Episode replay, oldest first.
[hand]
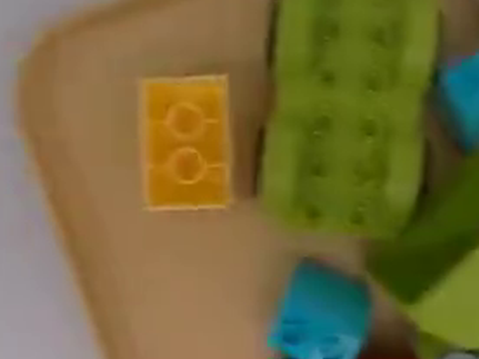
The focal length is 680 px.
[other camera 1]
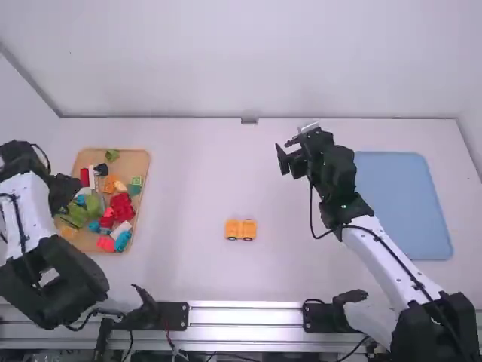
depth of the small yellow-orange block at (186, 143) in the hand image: 24.7 cm
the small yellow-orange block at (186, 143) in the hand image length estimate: 4.8 cm
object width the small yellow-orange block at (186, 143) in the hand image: 3.2 cm
